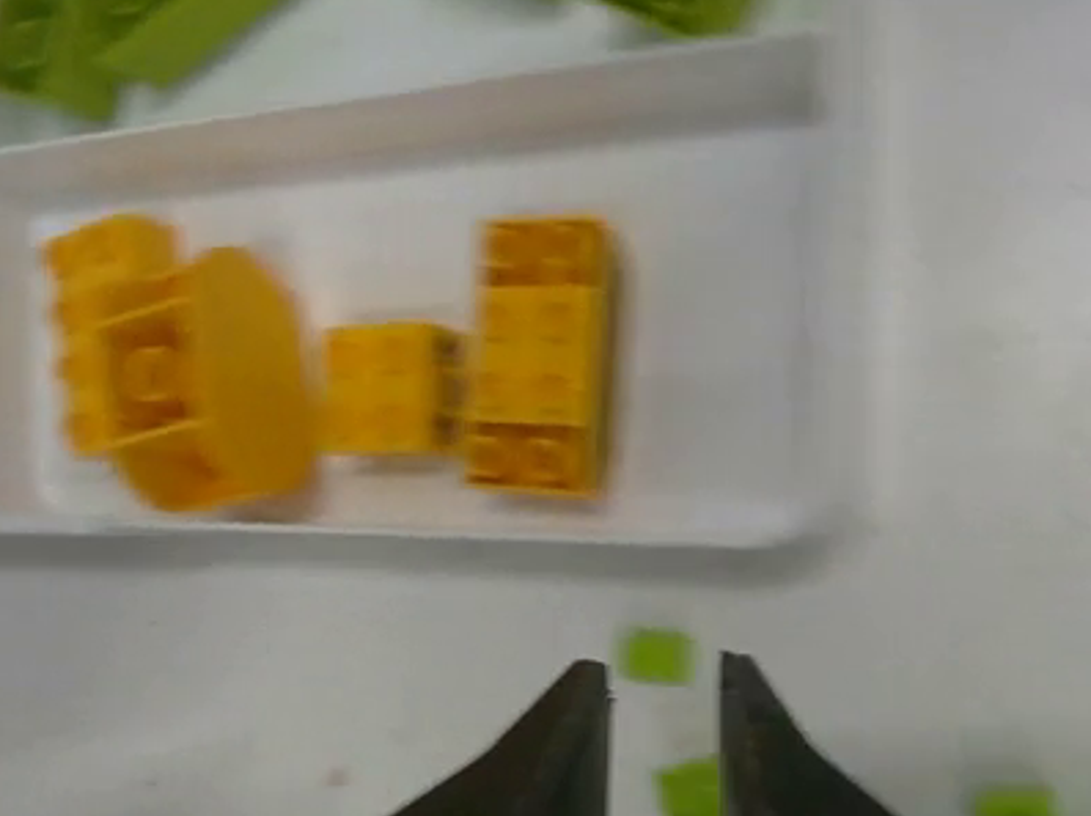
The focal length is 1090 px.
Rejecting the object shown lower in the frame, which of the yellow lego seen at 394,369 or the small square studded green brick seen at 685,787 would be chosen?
The yellow lego.
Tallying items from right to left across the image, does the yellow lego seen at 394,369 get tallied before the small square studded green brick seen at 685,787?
No.
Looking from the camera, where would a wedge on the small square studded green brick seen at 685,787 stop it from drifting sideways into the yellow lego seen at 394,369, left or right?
Left.
